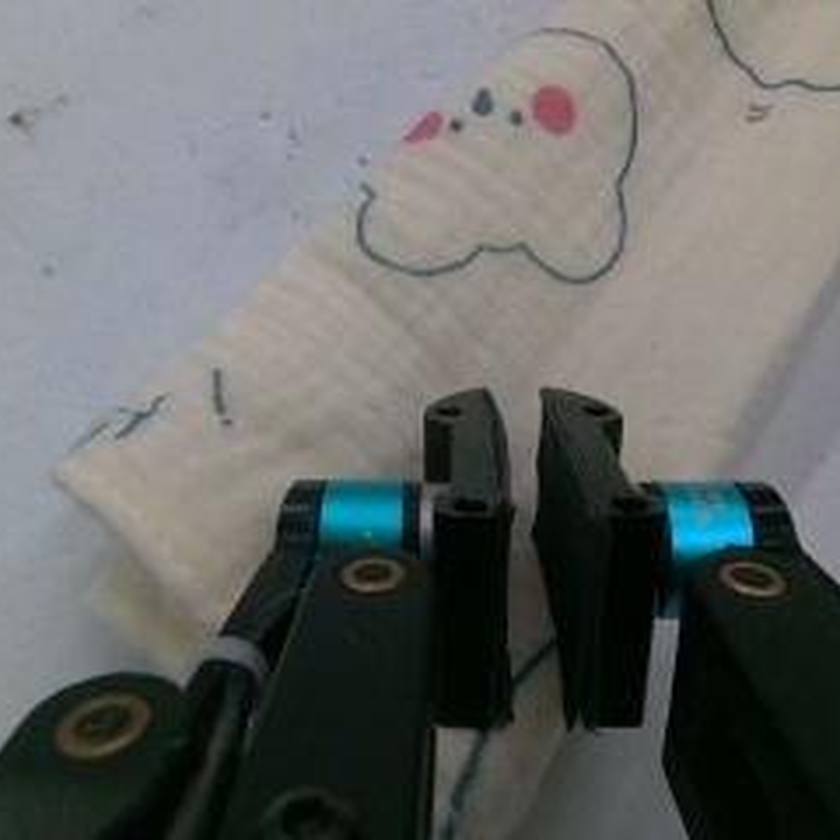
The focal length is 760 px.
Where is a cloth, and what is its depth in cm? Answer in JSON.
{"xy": [586, 243], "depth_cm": 13.0}
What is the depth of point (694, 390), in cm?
11.6
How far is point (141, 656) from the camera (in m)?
0.095
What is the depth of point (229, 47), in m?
0.173
